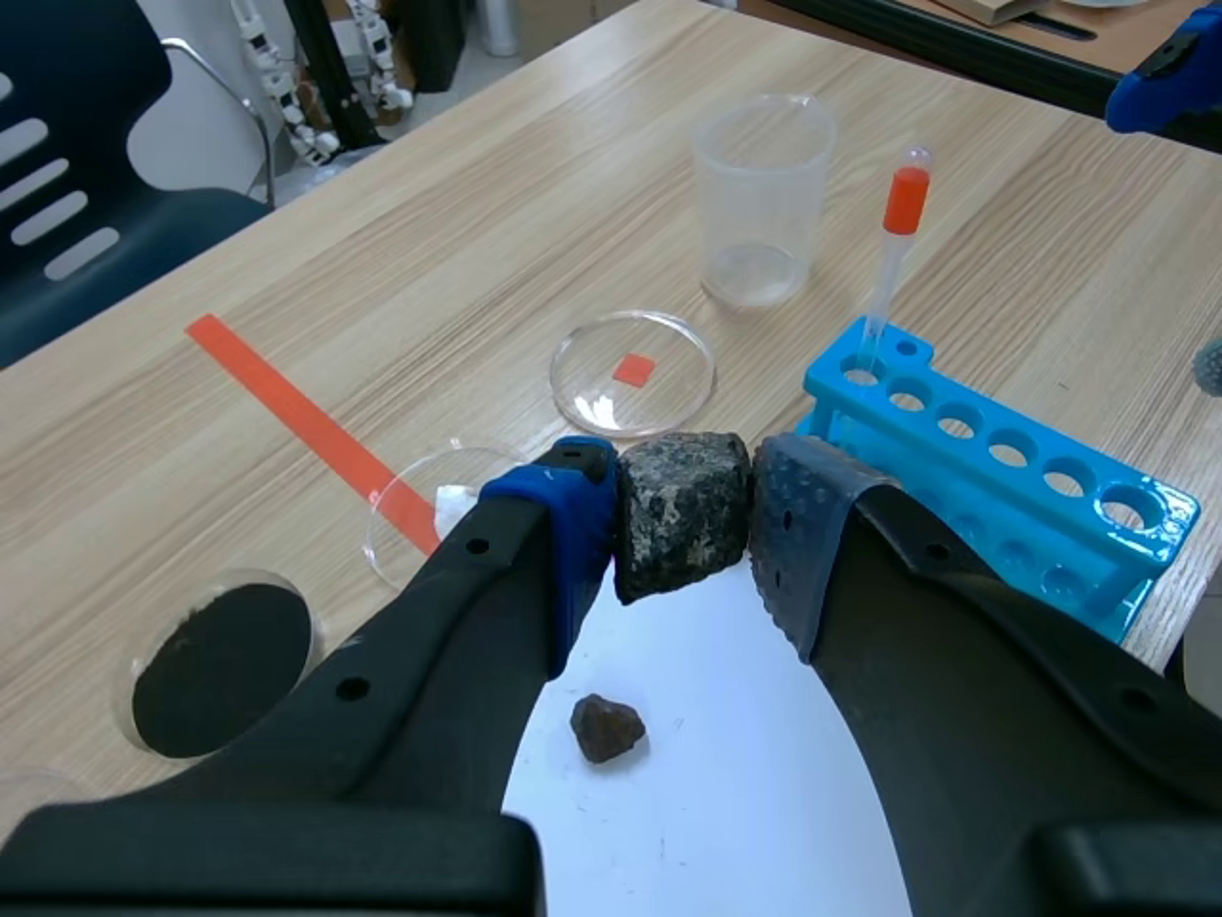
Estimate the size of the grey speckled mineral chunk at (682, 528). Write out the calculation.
Physical span: about 2.9 cm
Edge pixels: (682, 434), (682, 585)
Span in the image = 585 - 434 = 151 px
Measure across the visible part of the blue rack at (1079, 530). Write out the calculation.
Physical span: about 14.6 cm
Edge pixels: (808, 369), (1159, 574)
Span in the image = sqrt((1159 - 808)^2 + (574 - 369)^2) = 406 px
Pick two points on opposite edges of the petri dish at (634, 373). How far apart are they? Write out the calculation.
Physical span: about 9.3 cm
Edge pixels: (550, 374), (715, 374)
Span in the image = 715 - 550 = 165 px
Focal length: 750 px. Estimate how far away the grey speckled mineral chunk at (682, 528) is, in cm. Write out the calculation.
Depth = focal length * physical span / span in the image = 750 * 2.9 / 151 = 14.4 cm
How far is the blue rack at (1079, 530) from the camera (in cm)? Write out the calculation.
Depth = focal length * physical span / span in the image = 750 * 14.6 / 406 = 27.0 cm
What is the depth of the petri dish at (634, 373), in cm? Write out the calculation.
Depth = focal length * physical span / span in the image = 750 * 9.3 / 165 = 42.3 cm
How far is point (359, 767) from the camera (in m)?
0.07
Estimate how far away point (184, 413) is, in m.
0.43
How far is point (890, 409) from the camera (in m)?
0.30
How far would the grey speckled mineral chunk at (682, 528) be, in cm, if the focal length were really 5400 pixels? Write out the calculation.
Depth = focal length * physical span / span in the image = 5400 * 2.9 / 151 = 103.7 cm
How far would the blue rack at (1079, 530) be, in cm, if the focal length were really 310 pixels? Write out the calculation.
Depth = focal length * physical span / span in the image = 310 * 14.6 / 406 = 11.1 cm
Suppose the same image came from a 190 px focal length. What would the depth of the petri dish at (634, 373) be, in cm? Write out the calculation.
Depth = focal length * physical span / span in the image = 190 * 9.3 / 165 = 10.7 cm
